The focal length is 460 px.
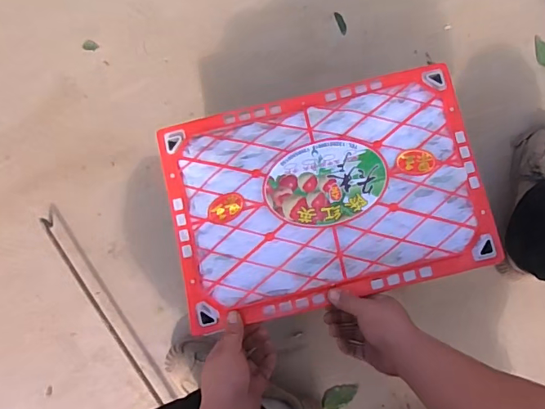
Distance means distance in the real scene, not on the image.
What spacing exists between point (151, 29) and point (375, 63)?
0.453m

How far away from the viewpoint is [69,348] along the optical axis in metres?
0.867

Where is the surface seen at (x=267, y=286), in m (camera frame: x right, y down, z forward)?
(-0.005, 0.105, 0.597)

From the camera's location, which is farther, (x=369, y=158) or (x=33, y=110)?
(x=33, y=110)

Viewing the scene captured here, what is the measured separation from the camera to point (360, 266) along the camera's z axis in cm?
59.1

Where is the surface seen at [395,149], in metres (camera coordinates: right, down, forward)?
(0.162, -0.072, 0.593)

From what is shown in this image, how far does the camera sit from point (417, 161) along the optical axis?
589 millimetres

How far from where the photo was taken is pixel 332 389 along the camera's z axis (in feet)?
2.585

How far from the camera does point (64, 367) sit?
2.830 ft

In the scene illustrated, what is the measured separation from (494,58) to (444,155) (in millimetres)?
368

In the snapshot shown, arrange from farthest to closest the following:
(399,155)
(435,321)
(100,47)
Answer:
(100,47), (435,321), (399,155)

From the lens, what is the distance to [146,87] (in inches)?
36.94

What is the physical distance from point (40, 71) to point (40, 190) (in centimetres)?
24.0

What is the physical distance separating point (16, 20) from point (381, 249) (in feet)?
2.899

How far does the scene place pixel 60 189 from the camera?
910 mm

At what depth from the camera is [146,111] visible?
0.933 metres

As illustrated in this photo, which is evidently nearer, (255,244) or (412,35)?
(255,244)

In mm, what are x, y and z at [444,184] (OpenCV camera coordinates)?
(226, -26, 586)

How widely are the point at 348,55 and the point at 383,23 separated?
0.094 m

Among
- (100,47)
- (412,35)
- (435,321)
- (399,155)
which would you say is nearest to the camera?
(399,155)

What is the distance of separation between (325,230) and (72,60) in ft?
2.195

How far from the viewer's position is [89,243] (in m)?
0.886

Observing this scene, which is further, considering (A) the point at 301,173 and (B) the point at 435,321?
(B) the point at 435,321
